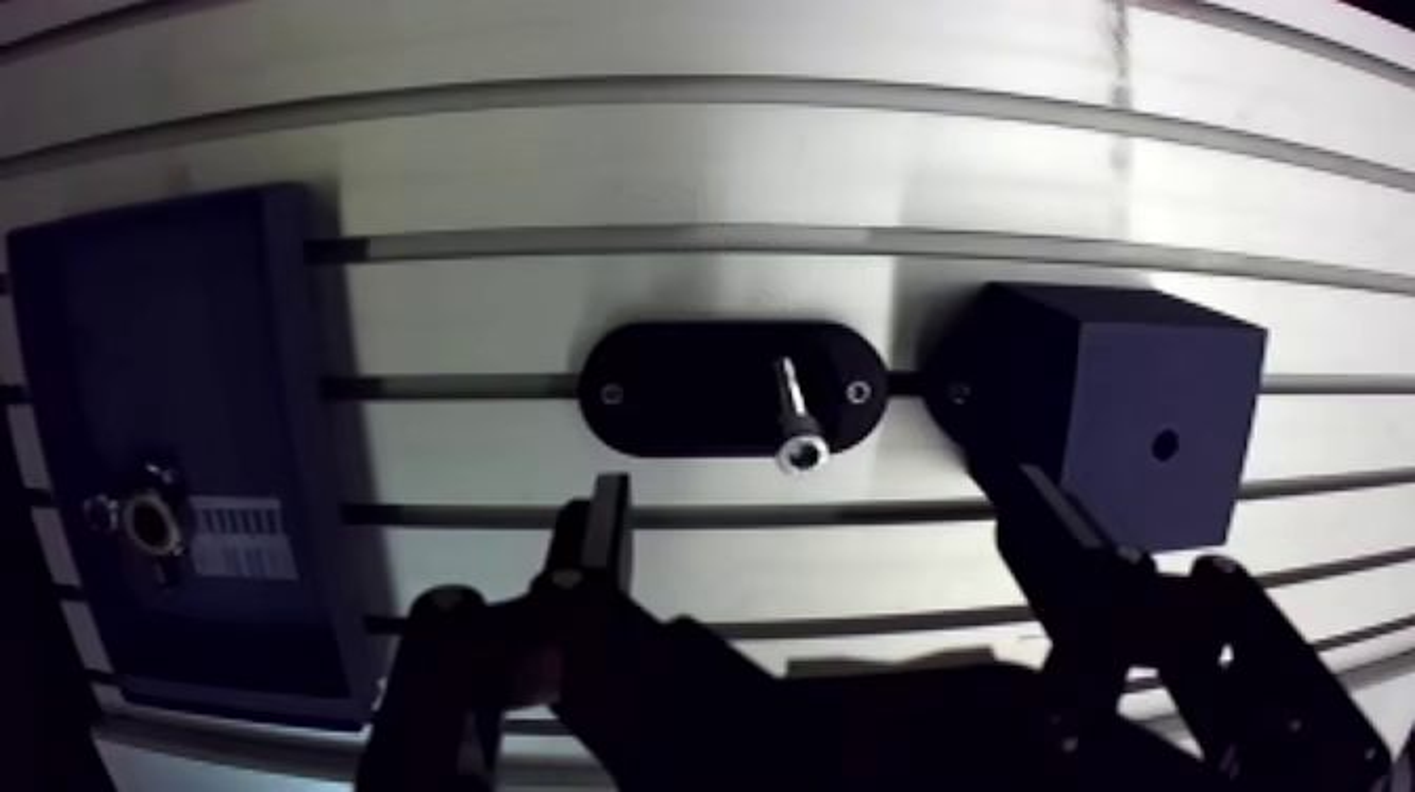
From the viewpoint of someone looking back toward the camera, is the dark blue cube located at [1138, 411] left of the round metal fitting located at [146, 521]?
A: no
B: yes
B

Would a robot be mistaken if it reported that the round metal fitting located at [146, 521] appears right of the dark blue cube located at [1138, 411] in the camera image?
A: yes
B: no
A

